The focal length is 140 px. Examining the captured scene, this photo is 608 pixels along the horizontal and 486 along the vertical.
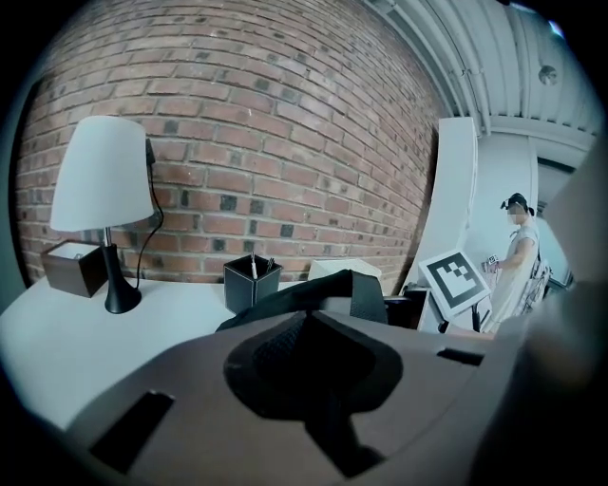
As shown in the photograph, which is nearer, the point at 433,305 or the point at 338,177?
the point at 433,305

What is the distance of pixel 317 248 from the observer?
0.523 metres

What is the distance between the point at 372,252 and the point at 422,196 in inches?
24.05

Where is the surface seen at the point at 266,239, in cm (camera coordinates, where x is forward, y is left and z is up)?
(42.3, 11.6, 0.6)

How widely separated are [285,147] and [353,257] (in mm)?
520

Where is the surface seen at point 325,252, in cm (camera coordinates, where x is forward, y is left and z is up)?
(54.6, -7.8, -4.4)

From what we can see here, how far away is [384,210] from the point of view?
0.643 m

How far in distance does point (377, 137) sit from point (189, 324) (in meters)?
0.862

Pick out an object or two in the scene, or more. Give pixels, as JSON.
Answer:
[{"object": "person", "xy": [519, 255]}, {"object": "brown box", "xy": [73, 266]}]

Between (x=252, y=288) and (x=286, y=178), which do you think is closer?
(x=252, y=288)

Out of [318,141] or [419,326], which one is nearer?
[419,326]

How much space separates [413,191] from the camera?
73.9 cm

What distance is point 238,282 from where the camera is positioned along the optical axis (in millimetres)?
255

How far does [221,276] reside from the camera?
0.390 meters

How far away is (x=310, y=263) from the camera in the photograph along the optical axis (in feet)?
1.729

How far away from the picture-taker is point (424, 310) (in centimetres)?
10.3

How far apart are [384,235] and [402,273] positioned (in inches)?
21.31

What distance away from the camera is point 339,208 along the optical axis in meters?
0.514
